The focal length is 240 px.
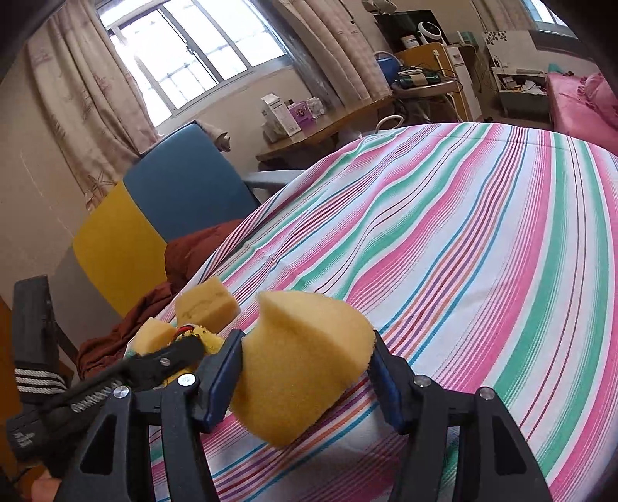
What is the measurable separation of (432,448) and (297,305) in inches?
3.08

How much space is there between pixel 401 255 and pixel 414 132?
330 millimetres

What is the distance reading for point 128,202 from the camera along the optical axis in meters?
0.703

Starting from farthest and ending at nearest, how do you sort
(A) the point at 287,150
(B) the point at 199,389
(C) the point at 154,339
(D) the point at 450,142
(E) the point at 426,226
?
1. (A) the point at 287,150
2. (D) the point at 450,142
3. (C) the point at 154,339
4. (E) the point at 426,226
5. (B) the point at 199,389

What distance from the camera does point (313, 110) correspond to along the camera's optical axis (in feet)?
3.373

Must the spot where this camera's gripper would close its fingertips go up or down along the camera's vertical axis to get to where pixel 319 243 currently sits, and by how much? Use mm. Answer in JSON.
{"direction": "up", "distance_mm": 63}

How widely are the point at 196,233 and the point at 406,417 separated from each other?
0.628 metres

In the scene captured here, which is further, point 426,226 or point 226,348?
point 426,226

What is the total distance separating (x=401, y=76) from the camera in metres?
0.993

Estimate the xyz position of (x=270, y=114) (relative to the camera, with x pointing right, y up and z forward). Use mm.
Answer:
(-152, 706, 907)

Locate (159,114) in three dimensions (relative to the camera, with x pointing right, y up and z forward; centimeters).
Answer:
(-74.2, 79.7, 85.4)

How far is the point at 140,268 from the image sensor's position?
0.753 m

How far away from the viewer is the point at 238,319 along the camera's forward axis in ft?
0.746

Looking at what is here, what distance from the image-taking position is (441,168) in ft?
0.745

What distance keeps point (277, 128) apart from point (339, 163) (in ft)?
2.566

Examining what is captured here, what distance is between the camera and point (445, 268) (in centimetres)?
14.1

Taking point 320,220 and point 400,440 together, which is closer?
point 400,440

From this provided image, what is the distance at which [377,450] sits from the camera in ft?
0.279

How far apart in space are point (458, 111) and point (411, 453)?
1.955 m

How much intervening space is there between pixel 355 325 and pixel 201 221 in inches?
32.99

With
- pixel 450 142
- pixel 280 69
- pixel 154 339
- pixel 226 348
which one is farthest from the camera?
pixel 280 69

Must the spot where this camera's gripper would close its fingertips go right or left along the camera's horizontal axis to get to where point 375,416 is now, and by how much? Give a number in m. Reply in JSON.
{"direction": "right", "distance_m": 0.035}

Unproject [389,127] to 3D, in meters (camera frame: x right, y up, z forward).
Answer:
(0.316, 0.523, 0.717)

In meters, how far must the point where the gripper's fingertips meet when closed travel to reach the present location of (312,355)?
0.036

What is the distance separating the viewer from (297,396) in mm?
93

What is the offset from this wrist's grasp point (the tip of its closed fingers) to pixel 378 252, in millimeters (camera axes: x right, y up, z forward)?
(60, 51, 58)

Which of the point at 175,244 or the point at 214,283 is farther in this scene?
the point at 175,244
